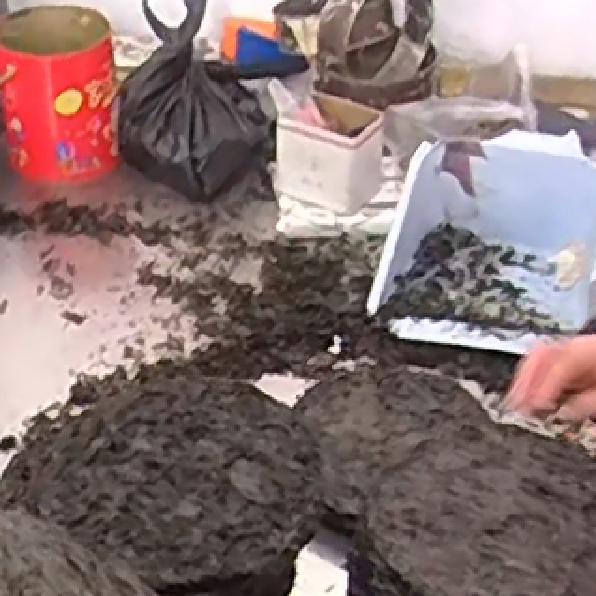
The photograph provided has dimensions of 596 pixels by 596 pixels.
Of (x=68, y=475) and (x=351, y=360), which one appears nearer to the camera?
(x=68, y=475)

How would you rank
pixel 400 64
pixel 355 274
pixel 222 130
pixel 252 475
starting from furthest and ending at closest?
pixel 400 64
pixel 222 130
pixel 355 274
pixel 252 475

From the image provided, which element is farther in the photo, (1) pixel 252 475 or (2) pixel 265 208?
(2) pixel 265 208

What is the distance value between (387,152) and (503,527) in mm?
799

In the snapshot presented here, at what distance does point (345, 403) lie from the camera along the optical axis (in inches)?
41.25

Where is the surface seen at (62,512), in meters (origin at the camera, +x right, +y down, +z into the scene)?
(-0.164, 0.150, 0.717)

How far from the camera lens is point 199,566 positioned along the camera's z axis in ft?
2.211

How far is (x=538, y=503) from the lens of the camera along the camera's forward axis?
756mm

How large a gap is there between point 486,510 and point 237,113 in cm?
87.8

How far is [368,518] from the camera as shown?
75.0cm

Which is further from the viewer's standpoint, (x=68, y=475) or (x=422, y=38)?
(x=422, y=38)

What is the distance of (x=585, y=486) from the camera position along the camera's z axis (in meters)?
0.771

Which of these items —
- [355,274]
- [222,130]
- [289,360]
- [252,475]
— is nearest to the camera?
[252,475]

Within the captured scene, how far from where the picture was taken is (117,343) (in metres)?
1.184

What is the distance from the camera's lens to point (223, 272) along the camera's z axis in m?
1.301

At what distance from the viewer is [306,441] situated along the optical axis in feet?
2.542

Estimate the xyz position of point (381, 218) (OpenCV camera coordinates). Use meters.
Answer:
(0.109, -0.103, 1.371)

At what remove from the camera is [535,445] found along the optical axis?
2.675 ft

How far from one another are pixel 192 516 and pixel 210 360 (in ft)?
1.471

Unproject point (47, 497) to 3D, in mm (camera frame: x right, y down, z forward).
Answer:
(-178, 142, 734)

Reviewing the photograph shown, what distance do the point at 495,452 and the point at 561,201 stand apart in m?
0.574

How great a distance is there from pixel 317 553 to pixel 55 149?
74.9 centimetres

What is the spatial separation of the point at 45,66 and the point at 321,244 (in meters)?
0.432
